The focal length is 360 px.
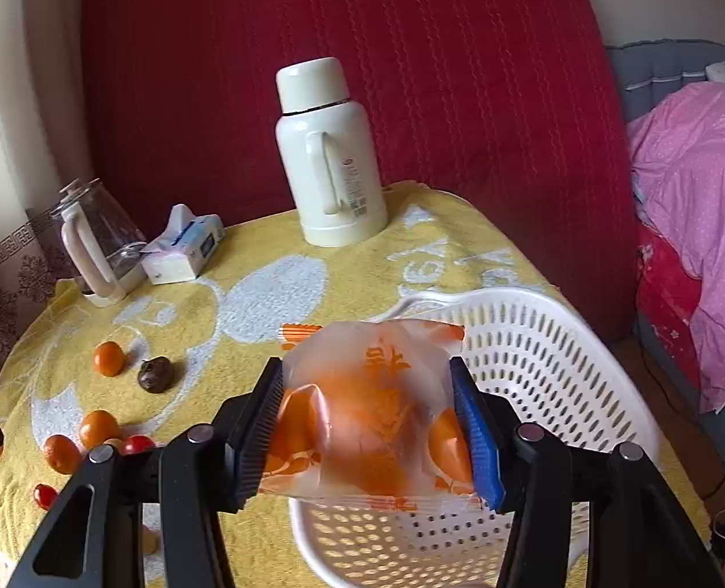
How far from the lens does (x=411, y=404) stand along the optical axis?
0.323ft

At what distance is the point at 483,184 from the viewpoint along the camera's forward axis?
899 mm

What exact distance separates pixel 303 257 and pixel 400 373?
14.40 inches

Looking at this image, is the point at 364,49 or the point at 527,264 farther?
the point at 364,49

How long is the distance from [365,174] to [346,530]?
1.301 feet

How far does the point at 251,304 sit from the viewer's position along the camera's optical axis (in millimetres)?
382

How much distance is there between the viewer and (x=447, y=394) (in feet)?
0.34

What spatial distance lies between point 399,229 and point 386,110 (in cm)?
56.2

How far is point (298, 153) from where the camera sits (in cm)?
40.5

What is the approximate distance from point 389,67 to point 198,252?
2.342 ft

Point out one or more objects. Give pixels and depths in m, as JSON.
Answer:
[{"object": "white basket", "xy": [568, 360], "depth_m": 0.180}]

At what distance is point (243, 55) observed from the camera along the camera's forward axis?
2.609 ft

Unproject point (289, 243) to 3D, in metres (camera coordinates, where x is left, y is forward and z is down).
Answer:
(0.106, 0.504, -0.072)

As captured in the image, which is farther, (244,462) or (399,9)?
(399,9)

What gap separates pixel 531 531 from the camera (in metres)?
0.05

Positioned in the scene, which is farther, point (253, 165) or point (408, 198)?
point (253, 165)

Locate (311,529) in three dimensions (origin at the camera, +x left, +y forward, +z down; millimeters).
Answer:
(21, 124, 100)

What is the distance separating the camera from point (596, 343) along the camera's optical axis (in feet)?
0.52
